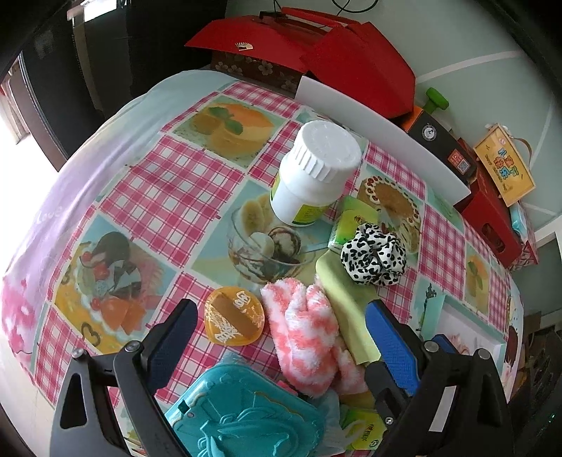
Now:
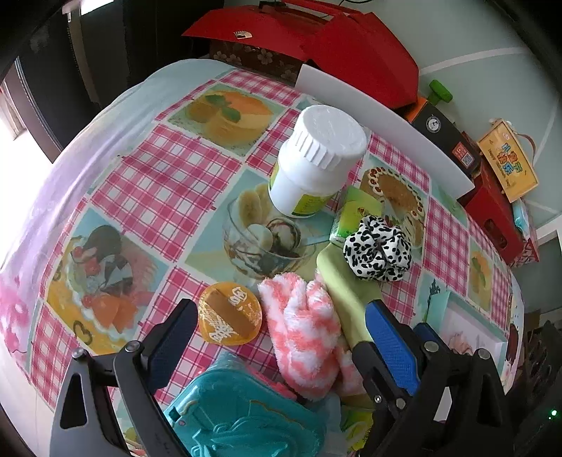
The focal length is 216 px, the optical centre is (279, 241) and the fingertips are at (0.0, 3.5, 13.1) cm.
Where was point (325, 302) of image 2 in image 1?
[324, 304]
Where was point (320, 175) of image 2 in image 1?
[318, 186]
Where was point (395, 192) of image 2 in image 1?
[392, 200]
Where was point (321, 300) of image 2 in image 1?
[319, 302]
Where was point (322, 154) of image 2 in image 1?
[320, 167]
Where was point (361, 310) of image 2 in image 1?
[359, 312]
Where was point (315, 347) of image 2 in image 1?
[314, 345]
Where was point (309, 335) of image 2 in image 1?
[309, 334]
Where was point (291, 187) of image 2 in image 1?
[291, 198]
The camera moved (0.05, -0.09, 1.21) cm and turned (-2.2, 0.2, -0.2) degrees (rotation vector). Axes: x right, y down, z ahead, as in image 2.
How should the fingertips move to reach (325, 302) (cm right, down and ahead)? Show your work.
Same point in image 1: (324, 304)
Lens distortion: small
Corrected for the turn = (324, 304) rotated by (2.2, -0.2, 0.2) degrees = (323, 295)
Parallax in y = 295 - 302 = -7 px, too small to triangulate
Depth by eye: about 13.1 cm
Right of the camera: about 2.9 cm
Down from the camera: about 3.9 cm
Offset = (right, down, depth) - fingertips = (2.9, 3.9, 13.1) - (0.0, 3.5, 13.1) = (2.9, 0.4, 0.0) cm
Between the fingers? maybe
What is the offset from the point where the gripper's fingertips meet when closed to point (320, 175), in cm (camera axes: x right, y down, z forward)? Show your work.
Same point in image 1: (318, 186)
Lens distortion: small
Corrected for the turn = (318, 186) rotated by (2.2, -0.2, 0.2) degrees = (318, 177)
Parallax in x = 318 - 320 = -2 px, too small to triangulate
Depth by eye: about 14.0 cm
Right of the camera: about 2.8 cm
Down from the camera: about -4.5 cm
Offset = (right, down, depth) - fingertips = (2.8, -4.5, 14.0) - (0.0, 3.5, 13.1) = (2.8, -8.0, 0.9) cm
Between the fingers? no
